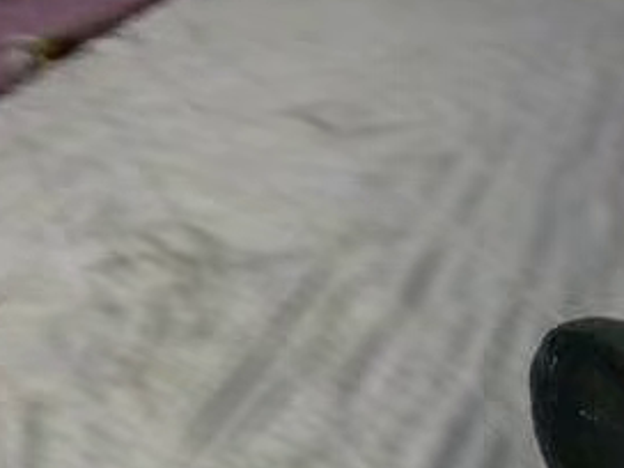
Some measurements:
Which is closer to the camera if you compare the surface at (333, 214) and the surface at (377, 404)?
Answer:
surface at (377, 404)
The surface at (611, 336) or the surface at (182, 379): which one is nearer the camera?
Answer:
surface at (611, 336)
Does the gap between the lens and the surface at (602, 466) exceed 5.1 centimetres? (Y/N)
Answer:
Y
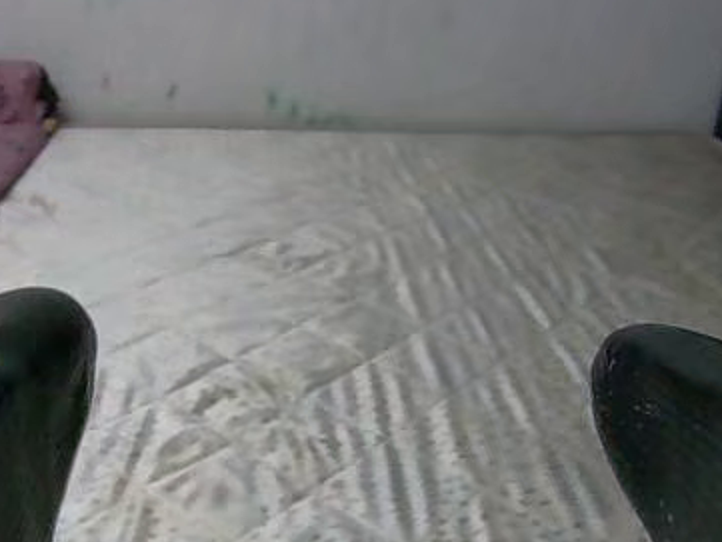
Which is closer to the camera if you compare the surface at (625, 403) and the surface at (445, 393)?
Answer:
surface at (625, 403)
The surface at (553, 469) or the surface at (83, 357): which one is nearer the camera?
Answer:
surface at (83, 357)
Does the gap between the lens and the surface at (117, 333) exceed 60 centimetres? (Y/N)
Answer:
Y
